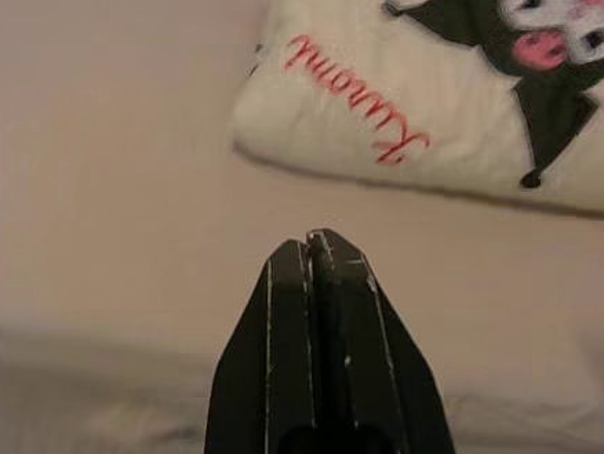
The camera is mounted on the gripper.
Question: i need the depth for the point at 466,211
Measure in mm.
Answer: 511 mm

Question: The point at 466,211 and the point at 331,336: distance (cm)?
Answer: 45.6 cm

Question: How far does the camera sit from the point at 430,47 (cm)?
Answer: 48.1 cm

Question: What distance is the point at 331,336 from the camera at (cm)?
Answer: 7.9 cm

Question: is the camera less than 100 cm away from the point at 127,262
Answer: yes

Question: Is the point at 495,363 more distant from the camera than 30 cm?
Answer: yes

